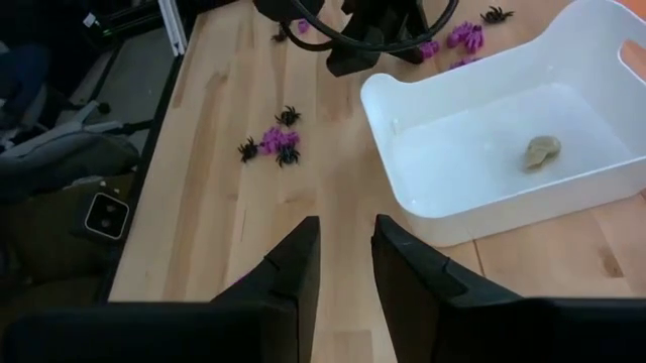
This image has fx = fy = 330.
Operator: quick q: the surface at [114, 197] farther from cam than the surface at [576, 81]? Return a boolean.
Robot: True
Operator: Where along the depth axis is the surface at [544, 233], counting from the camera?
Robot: That's 9.7 inches.
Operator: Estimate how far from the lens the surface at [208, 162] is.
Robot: It's 15.6 inches away.
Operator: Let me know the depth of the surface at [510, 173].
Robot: About 10.8 inches from the camera.
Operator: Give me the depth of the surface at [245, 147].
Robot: 15.2 inches, roughly.
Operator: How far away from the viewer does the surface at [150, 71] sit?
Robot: The surface at [150, 71] sits about 90.2 inches away.
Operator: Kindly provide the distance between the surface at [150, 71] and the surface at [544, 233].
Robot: About 102.0 inches, straight-line.
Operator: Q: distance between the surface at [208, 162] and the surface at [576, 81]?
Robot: The distance is about 15.0 inches.
